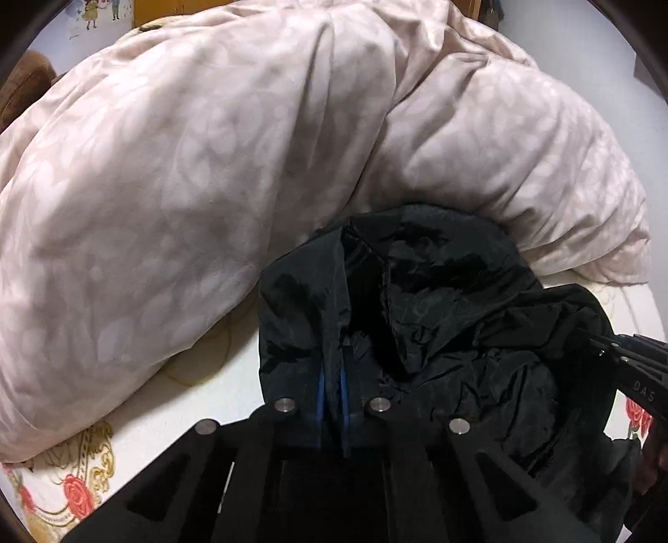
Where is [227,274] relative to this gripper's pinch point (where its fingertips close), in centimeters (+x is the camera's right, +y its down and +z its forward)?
(-5.9, -4.1, 0.9)

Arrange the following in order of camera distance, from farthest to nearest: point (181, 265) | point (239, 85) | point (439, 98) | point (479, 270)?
1. point (479, 270)
2. point (439, 98)
3. point (181, 265)
4. point (239, 85)

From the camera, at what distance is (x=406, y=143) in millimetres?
154

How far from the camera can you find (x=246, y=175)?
0.368 feet

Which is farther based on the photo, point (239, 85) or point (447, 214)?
point (447, 214)

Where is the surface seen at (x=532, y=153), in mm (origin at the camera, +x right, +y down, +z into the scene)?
(161, -105, 135)

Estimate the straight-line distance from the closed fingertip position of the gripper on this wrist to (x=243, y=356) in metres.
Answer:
0.097

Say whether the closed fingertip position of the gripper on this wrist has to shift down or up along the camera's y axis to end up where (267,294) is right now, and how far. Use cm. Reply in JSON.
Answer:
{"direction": "up", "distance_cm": 3.1}

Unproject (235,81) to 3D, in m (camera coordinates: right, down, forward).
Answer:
(-0.044, -0.096, 0.086)

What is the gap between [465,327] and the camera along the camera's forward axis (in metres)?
0.152

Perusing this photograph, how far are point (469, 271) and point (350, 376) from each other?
0.446 ft

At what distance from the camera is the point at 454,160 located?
0.503ft

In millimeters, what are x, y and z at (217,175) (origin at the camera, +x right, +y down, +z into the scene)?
(-52, -51, 103)

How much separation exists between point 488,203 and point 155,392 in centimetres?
31.5

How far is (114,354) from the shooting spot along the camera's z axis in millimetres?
100

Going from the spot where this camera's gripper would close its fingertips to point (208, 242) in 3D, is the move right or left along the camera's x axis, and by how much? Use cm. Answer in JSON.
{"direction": "left", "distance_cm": 6.1}

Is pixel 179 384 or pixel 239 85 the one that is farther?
pixel 179 384

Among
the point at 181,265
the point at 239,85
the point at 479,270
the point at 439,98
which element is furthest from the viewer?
the point at 479,270

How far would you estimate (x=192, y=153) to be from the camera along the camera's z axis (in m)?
0.090

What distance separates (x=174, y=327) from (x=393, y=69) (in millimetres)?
210

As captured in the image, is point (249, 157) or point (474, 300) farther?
point (474, 300)

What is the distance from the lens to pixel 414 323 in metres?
0.153

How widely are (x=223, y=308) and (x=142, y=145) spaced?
0.105 m

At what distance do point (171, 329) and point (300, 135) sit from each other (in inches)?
5.13

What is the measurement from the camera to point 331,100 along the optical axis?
4.70 inches

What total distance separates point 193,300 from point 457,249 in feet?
0.602

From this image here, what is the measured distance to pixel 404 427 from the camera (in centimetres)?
6.5
